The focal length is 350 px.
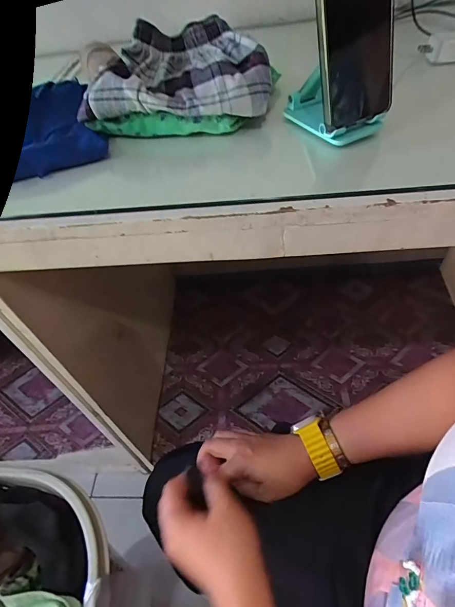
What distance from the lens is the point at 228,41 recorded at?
0.445m

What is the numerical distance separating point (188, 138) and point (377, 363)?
85.5 cm

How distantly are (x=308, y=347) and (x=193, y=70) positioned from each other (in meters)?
0.840

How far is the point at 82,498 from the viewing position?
410 millimetres

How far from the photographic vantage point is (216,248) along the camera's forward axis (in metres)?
0.361

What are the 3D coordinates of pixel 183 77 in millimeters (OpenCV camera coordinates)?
(-53, -271, 426)

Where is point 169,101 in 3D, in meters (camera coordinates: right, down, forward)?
(-0.065, -0.228, 0.401)

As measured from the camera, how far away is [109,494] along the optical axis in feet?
3.127

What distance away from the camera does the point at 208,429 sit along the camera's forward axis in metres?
0.963

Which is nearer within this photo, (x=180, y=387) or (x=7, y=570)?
(x=7, y=570)

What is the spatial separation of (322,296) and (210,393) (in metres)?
0.485

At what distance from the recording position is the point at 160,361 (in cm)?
107.8

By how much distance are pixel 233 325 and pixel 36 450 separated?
0.679m

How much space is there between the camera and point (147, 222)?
34.0 cm

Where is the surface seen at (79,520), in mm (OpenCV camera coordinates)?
(-163, 240, 392)

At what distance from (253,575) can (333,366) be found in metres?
0.814

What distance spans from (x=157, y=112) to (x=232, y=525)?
433 mm

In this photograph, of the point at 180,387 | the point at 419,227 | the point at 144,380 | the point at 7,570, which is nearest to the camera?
the point at 419,227

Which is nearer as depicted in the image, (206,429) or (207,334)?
(206,429)

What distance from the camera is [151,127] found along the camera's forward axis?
42.6cm

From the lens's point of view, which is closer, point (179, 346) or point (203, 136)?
point (203, 136)

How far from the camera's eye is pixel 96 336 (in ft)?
2.161

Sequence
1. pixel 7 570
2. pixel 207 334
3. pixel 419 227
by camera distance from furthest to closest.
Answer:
pixel 207 334
pixel 7 570
pixel 419 227
